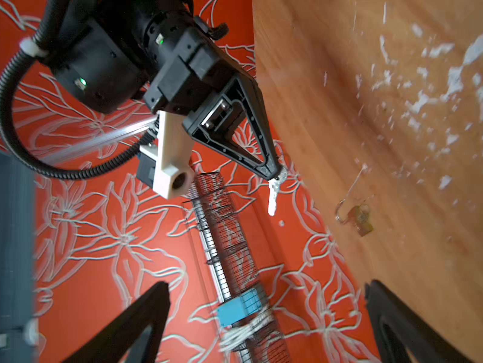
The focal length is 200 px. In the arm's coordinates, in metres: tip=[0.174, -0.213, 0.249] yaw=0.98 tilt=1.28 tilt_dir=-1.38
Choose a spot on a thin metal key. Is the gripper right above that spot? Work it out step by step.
Thin metal key: pixel (276, 182)
Spot straight below the gripper: right of the image
Gap right in the image ≈ -0.063 m
Gap up in the image ≈ -0.065 m
Image right, in the arm's axes = (cos(yaw), sin(yaw)) = (cos(0.98), sin(0.98)) = (0.557, 0.830)
Image up, in the arm's axes = (-sin(yaw), cos(yaw)) = (-0.830, 0.557)
Move = gap right × image right + gap up × image up = -0.063 × (0.557, 0.830) + (-0.065) × (-0.830, 0.557) = (0.019, -0.088) m
Goal = tip + move = (0.174, -0.213) + (0.019, -0.088) = (0.193, -0.301) m
Length of the move = √(0.019² + (-0.088)²) = 0.090 m
Lined up (within 0.02 m)? 0.090 ≥ 0.02, so no
